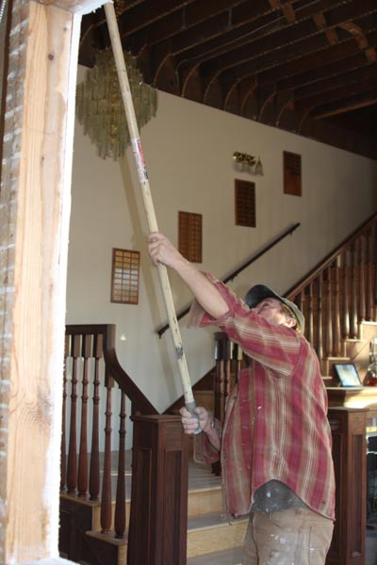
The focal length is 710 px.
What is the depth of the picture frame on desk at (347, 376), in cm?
729.7
